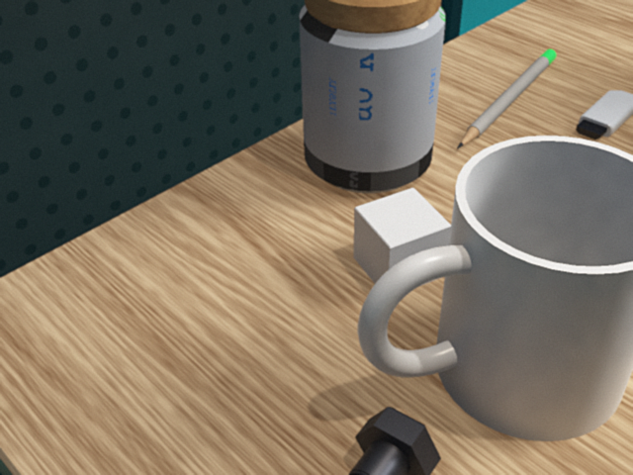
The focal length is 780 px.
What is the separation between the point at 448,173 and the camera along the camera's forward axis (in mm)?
409

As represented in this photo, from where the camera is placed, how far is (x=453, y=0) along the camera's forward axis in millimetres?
1881

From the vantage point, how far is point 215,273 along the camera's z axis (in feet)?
1.16

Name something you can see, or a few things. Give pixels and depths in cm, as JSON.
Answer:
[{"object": "mug", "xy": [518, 307], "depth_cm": 24.7}, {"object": "plug", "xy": [606, 115], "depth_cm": 43.3}]

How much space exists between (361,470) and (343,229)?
146 mm

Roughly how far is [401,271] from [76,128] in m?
0.44

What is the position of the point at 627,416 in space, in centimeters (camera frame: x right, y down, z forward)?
(11.6, 6.6, 29.2)

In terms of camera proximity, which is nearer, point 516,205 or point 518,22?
point 516,205

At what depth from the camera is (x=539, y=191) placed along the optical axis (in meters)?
0.30

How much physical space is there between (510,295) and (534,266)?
0.02 metres

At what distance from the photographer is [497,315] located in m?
0.26

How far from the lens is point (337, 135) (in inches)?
14.66

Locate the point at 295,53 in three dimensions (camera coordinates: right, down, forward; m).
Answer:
(-0.021, -0.178, 0.760)

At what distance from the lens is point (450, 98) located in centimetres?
46.6

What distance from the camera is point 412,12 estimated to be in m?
0.34

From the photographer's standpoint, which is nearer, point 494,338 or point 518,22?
point 494,338

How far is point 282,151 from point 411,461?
213mm
